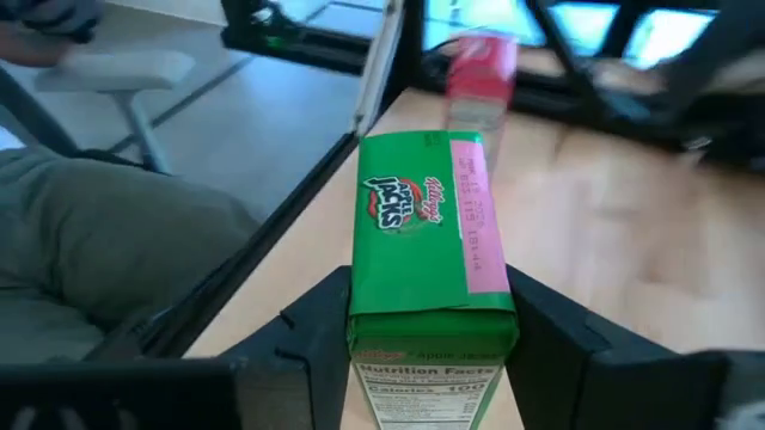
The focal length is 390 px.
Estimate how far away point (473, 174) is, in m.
0.109
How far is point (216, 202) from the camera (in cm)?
34.7
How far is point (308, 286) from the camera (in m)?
0.286
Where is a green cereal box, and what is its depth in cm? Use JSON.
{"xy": [432, 314], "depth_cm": 8.6}
